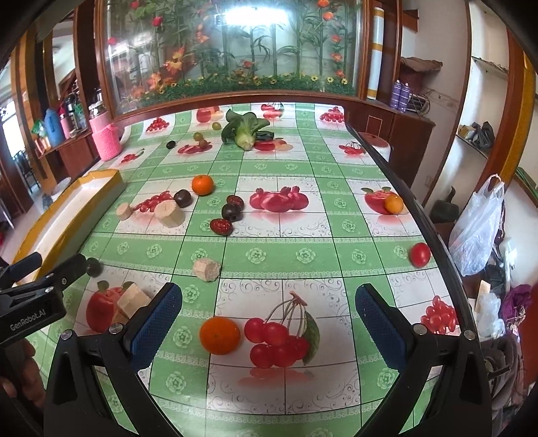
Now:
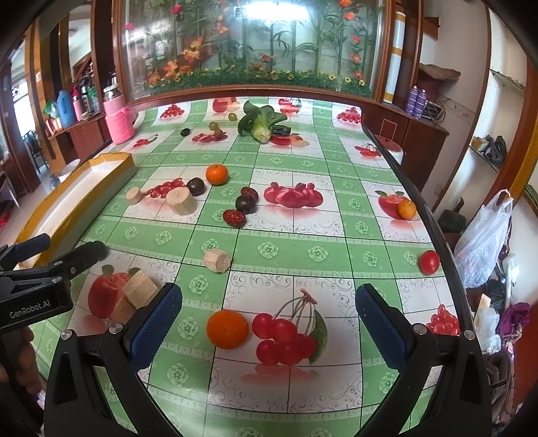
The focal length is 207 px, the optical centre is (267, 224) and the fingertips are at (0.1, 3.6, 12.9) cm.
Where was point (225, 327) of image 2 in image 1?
[216, 333]
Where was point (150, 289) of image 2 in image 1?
[143, 301]
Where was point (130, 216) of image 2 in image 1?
[121, 232]
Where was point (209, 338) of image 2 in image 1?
[203, 345]
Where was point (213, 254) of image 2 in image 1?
[201, 264]
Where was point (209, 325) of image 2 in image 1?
[202, 332]
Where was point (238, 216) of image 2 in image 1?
[225, 225]
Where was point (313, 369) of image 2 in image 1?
[308, 369]
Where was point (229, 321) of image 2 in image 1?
[220, 327]
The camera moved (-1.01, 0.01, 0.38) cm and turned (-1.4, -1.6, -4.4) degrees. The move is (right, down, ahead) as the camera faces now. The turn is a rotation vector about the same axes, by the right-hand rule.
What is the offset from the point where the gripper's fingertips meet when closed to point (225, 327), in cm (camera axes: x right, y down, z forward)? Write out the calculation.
In image 1: (216, 333)
Lens distortion: too large to triangulate
Depth by eye ≈ 14.5 cm
Right of the camera ≈ -3.3 cm
Down from the camera ≈ 8.1 cm
Offset = (right, down, depth) − fingertips = (-3.3, 8.1, 14.5) − (0.1, 3.6, 12.9) = (-3.4, 4.5, 1.6) cm
Is that point where the fingertips would close? no
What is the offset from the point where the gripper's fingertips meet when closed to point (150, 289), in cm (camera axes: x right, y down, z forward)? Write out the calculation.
In image 1: (143, 301)
Lens distortion: too large to triangulate
Depth by eye ≈ 16.8 cm
Right of the camera ≈ -11.2 cm
Down from the camera ≈ 6.2 cm
Offset = (right, down, depth) − fingertips = (-11.2, 6.2, 16.8) − (0.1, 3.6, 12.9) = (-11.3, 2.6, 3.9) cm
Is that point where the fingertips would close? no
